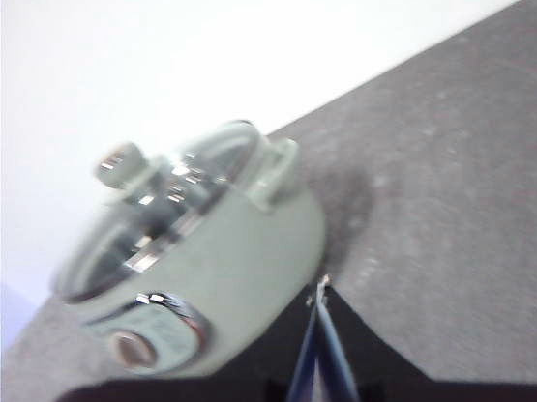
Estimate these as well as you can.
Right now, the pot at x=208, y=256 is 21.5 cm from the gripper tips.
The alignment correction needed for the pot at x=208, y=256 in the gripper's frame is 8.2 cm to the left and 8.0 cm down.
